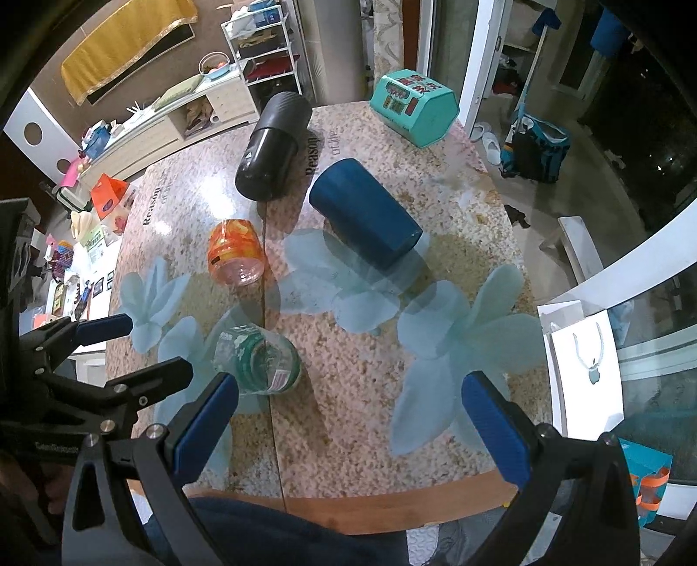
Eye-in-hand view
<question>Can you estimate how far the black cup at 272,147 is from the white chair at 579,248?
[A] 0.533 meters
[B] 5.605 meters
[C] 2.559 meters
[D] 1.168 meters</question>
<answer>D</answer>
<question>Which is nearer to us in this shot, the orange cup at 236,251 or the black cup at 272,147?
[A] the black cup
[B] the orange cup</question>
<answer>B</answer>
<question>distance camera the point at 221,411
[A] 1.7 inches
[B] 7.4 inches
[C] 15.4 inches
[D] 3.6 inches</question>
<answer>D</answer>
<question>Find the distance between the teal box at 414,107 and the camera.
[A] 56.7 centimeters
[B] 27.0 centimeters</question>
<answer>B</answer>
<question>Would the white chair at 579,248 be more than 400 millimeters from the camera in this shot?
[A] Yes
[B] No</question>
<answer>A</answer>
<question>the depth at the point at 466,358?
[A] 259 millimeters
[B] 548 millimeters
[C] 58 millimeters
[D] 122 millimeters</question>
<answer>A</answer>
